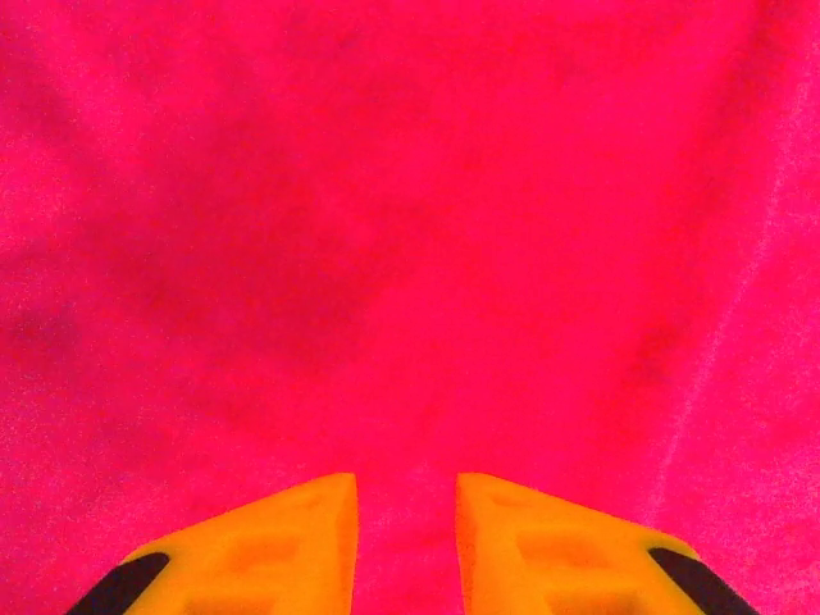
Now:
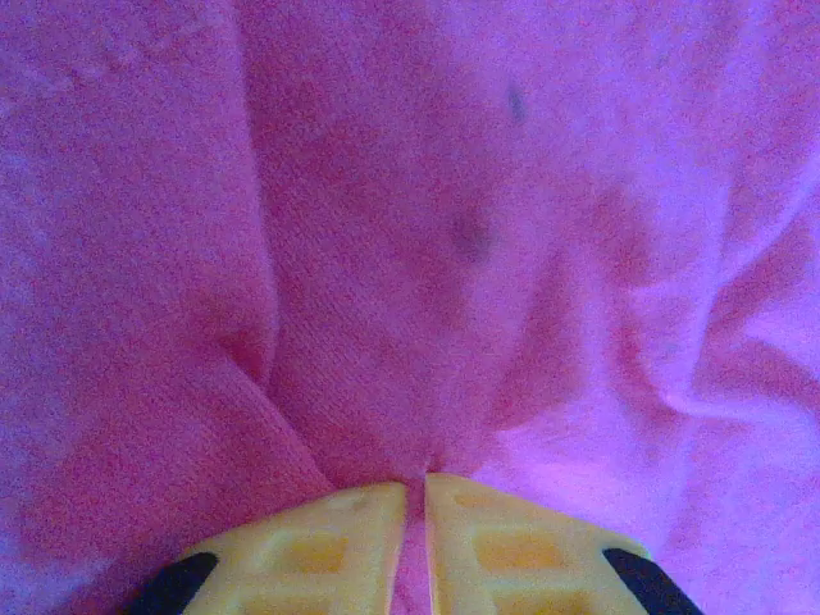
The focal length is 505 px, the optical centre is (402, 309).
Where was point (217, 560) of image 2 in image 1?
on the gripper
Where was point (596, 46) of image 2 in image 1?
out of view
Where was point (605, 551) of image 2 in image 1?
on the gripper
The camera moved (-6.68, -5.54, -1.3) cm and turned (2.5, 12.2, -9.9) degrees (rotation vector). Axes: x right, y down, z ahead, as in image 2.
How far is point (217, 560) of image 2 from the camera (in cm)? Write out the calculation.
In image 1: it moves with the camera, so can't triangulate
Depth by eye ≈ 6.2 cm
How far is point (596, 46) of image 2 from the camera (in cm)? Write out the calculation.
In image 1: out of view, so can't triangulate
Depth by eye ≈ 6.7 cm
